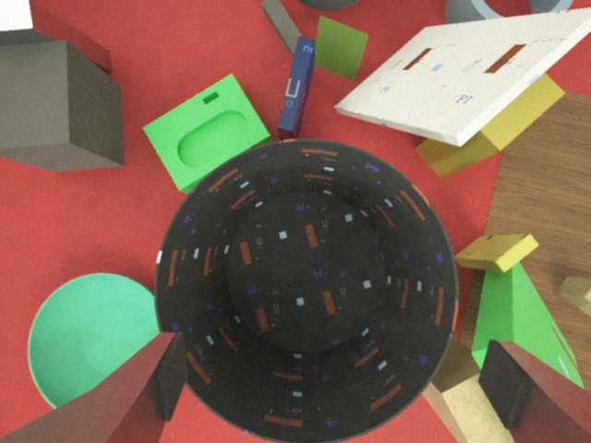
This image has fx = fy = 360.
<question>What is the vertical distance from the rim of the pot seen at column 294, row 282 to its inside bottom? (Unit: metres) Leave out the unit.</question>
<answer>0.136</answer>
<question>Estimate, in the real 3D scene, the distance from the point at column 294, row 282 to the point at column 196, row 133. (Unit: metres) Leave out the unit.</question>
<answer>0.173</answer>
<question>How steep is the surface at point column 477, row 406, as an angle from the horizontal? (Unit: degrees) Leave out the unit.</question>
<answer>0</answer>
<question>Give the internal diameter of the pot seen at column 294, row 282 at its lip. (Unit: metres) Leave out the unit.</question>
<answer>0.174</answer>
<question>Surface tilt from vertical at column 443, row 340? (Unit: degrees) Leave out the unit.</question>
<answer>2</answer>
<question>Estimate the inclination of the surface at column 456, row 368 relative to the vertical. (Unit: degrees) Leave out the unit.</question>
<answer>0</answer>
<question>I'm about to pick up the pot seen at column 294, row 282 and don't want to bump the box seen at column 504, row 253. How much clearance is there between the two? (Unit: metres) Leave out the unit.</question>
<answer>0.054</answer>
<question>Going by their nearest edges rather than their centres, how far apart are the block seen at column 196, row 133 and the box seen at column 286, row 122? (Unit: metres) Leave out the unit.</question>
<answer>0.010</answer>
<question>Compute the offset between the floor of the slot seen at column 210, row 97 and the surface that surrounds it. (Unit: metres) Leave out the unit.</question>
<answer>0.013</answer>
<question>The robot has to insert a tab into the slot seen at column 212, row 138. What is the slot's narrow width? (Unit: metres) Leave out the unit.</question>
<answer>0.035</answer>
